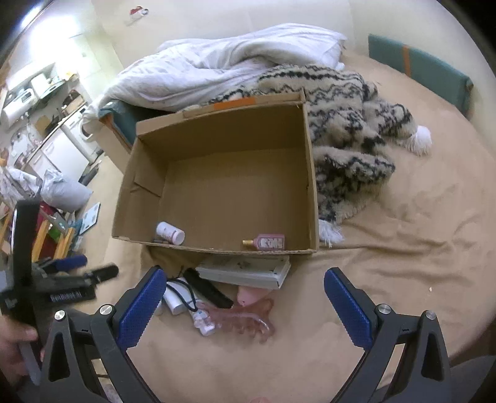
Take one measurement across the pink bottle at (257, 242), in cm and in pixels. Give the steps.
Actual span ≈ 6.2 cm
Opposite edges: (242, 242), (284, 242)
Span in pixels = 284 - 242 = 42 px
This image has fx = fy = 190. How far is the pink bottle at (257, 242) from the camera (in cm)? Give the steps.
Depth = focal length * actual span / span in pixels = 190 * 6.2 / 42 = 28.0 cm
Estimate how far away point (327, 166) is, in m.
0.259
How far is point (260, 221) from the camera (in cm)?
29.0
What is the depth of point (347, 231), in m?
0.251
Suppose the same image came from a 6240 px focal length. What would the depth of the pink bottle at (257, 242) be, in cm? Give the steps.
Depth = focal length * actual span / span in pixels = 6240 * 6.2 / 42 = 921.1 cm
